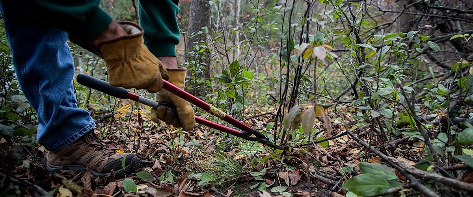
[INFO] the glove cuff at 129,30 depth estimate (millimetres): 883
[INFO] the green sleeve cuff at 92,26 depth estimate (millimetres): 798
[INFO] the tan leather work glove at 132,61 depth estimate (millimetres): 866
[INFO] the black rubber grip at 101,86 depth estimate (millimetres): 991
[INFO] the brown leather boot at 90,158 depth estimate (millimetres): 1080
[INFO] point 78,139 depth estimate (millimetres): 1092
